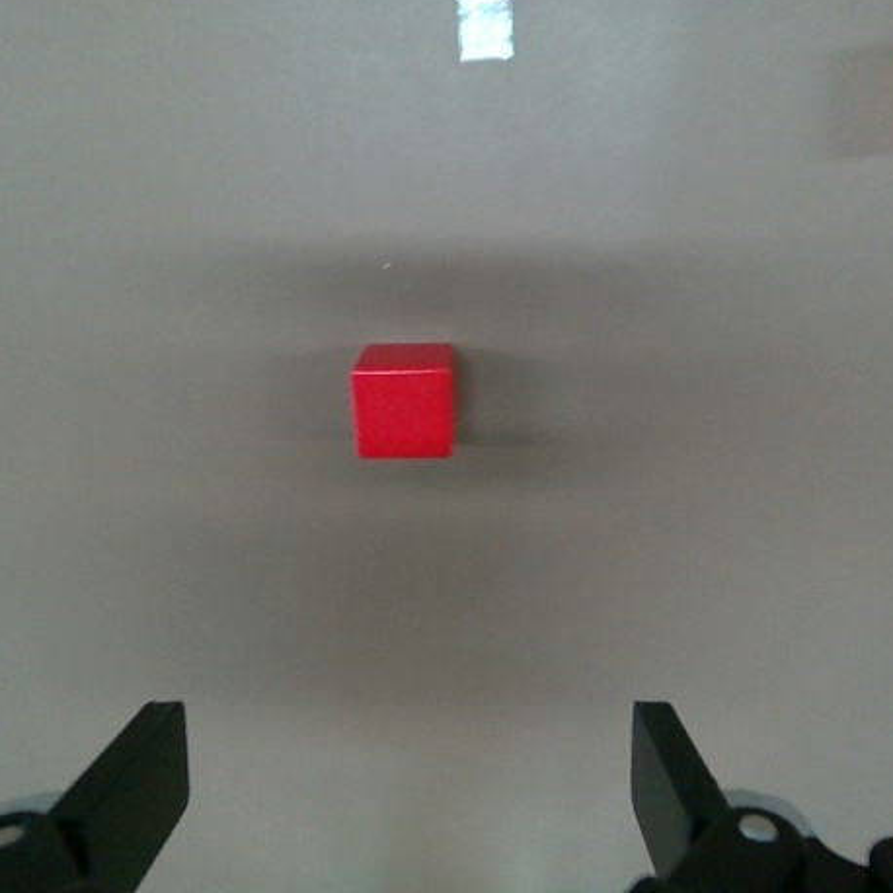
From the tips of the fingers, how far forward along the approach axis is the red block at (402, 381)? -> 21.7 centimetres
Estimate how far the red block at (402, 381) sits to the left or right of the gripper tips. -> Left: 1.8 centimetres
